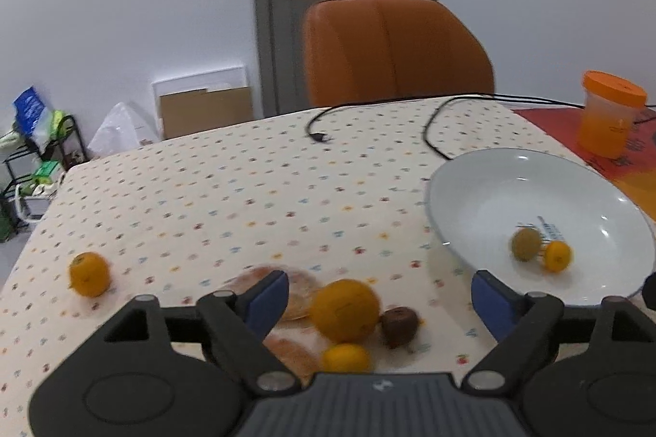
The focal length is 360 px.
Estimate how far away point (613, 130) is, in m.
0.42
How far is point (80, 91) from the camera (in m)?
1.22
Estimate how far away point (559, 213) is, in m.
0.32
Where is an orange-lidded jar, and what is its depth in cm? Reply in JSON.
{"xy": [614, 100], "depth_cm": 39.5}
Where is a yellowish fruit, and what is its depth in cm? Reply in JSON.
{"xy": [343, 311], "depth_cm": 19.9}
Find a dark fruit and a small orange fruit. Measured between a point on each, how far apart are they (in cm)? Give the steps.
Dark fruit: pixel (400, 323), depth ≈ 20.8 cm
Small orange fruit: pixel (89, 270), depth ≈ 20.9 cm
Offset in the image plane ≈ 24.3 cm
Depth offset = 20.9 − 20.8 = 0.1 cm
Straight-line distance = √(offset in the image plane² + depth offset²) = √(24.3² + 0.1²) = 24.3 cm
